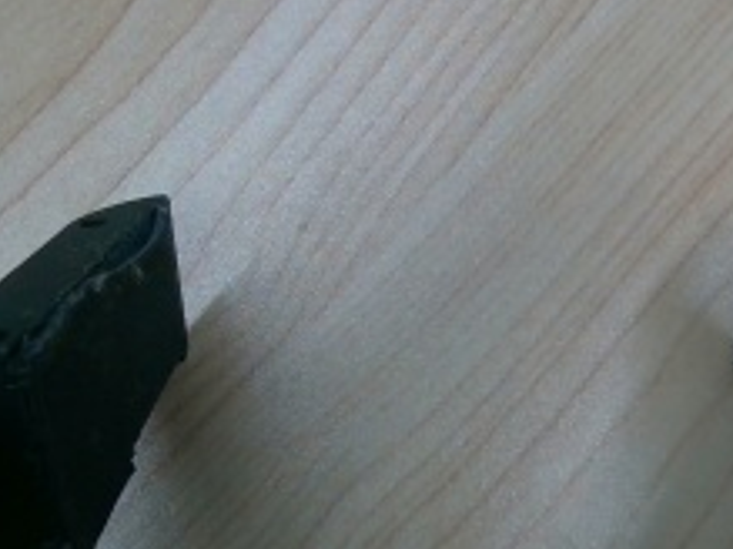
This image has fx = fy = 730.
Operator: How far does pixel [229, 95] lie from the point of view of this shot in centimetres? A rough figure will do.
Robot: It's roughly 12 centimeters from the lens.
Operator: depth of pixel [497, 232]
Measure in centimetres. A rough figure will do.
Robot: Roughly 11 centimeters from the viewpoint.
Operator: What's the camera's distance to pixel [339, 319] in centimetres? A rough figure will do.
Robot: 10 centimeters.
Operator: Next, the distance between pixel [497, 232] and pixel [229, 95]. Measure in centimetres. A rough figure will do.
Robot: Close to 5 centimeters.
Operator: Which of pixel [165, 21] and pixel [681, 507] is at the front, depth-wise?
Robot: Pixel [681, 507] is in front.
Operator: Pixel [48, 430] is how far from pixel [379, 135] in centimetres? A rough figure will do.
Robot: It's about 7 centimeters.
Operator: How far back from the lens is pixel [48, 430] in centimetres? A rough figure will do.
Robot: Around 6 centimeters.
